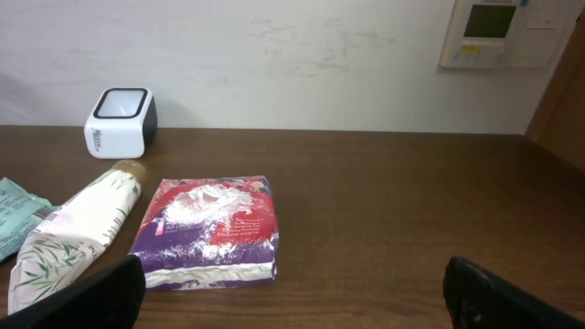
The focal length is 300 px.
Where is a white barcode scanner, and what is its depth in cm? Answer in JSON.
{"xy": [121, 124], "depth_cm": 47.3}
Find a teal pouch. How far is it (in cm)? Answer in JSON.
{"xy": [25, 208], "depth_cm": 31.5}
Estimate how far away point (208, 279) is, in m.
0.271
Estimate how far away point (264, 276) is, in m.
0.274
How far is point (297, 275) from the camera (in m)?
0.303
